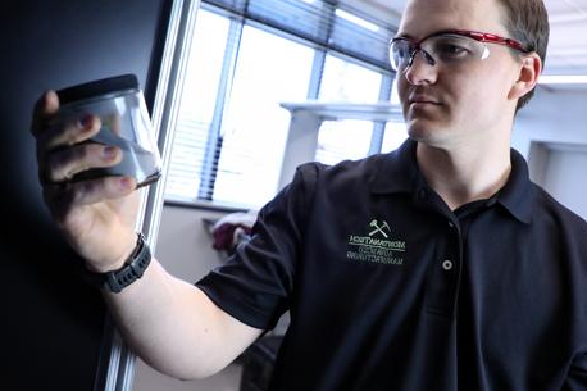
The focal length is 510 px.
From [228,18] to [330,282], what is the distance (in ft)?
10.6

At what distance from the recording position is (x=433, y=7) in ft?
2.55

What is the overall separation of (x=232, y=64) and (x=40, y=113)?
3376mm

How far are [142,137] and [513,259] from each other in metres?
0.56

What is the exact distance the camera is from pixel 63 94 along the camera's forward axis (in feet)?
1.58

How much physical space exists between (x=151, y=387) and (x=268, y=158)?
6.69 ft

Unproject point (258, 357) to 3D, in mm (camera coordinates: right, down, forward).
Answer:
(-143, 657, 2125)

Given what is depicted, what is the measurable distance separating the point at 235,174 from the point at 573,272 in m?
3.26

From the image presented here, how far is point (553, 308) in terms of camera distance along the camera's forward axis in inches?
29.3

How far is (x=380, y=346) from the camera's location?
76cm

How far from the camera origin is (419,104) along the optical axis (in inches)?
30.3

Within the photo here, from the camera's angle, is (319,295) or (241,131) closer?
(319,295)

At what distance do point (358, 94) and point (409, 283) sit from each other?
162 inches

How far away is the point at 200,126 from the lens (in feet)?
12.0

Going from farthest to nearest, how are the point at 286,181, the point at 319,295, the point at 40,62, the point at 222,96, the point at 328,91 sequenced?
the point at 328,91 → the point at 222,96 → the point at 286,181 → the point at 319,295 → the point at 40,62

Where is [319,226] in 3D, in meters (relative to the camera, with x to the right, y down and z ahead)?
(0.04, 0.05, 0.83)

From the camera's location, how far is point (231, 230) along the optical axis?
2.81m

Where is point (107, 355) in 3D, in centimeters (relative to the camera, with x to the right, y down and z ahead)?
(-28, 24, 78)

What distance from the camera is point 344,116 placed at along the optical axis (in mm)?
2546

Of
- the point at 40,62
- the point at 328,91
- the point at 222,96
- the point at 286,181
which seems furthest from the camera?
the point at 328,91

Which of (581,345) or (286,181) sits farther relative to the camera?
(286,181)

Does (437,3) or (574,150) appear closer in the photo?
(437,3)

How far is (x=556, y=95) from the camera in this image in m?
5.12
